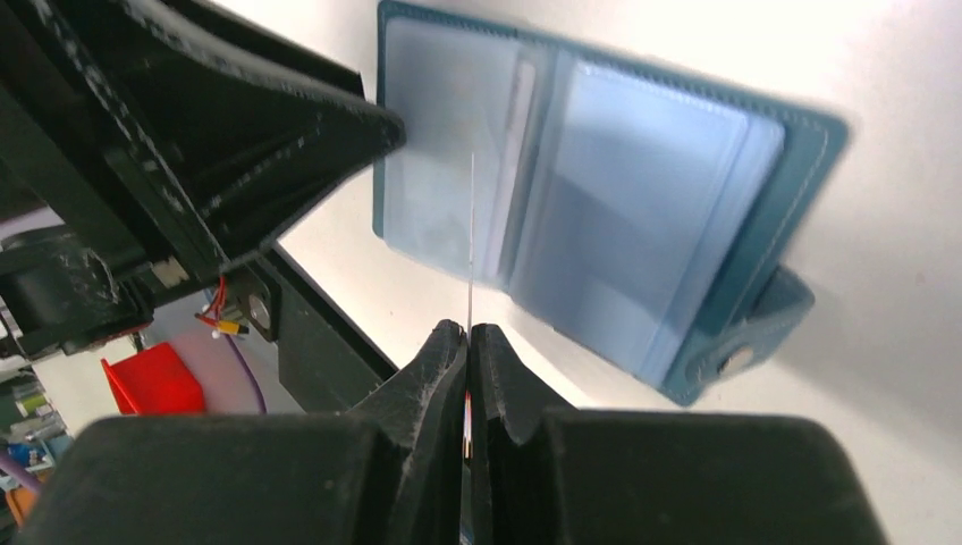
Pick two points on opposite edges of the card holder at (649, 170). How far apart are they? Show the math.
Physical size ≈ 9.9 cm
Edge pixels: (540, 318), (617, 57)
Size in the image = √((617 − 540)² + (318 − 57)²) = 272 px
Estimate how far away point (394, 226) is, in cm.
24.0
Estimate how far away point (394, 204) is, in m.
0.232
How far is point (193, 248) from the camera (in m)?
0.145
